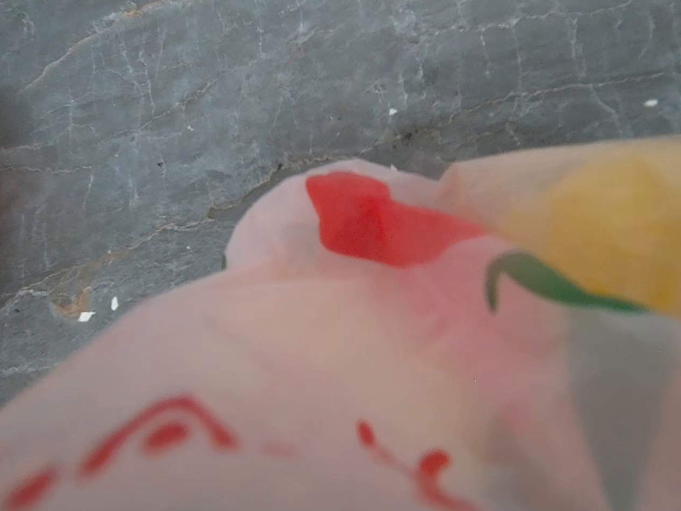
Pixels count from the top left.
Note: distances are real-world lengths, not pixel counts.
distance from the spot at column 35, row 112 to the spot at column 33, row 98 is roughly 0.4 inches
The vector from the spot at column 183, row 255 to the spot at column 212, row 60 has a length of 3.6 inches.
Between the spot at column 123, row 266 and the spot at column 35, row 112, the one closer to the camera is the spot at column 123, row 266.
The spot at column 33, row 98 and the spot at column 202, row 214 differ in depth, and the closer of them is the spot at column 202, row 214.
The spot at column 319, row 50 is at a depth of 6.5 inches.
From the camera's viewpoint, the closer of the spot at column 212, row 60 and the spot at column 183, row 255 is the spot at column 183, row 255.
